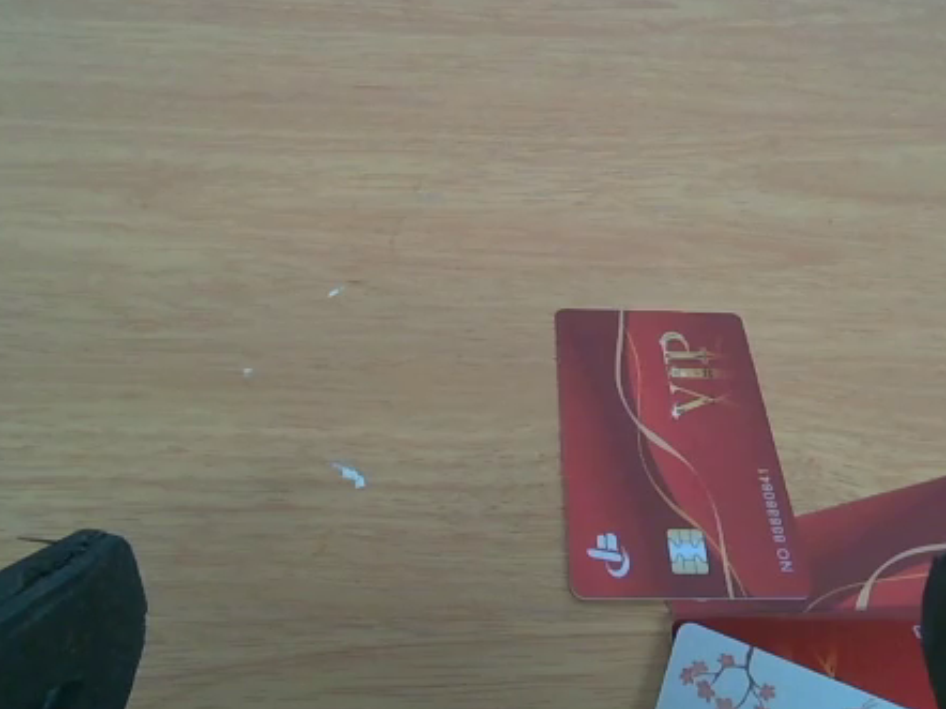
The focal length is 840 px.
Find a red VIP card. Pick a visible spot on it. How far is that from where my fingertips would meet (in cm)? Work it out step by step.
Where the fingertips would meet: at (533, 586), depth ≈ 9.5 cm
Red VIP card: at (675, 493), depth ≈ 20.0 cm
Forward = object depth − fingertip depth = 20.0 − 9.5 = 10.5 cm
Right of the fingertips ≈ 3.4 cm
Down from the fingertips ≈ 1.5 cm
Total distance = √(forward² + right² + down²) = √(10.5² + 3.4² + 1.5²) = 11.1 cm
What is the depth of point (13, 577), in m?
0.079
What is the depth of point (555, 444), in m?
0.208
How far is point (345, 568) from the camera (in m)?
0.182
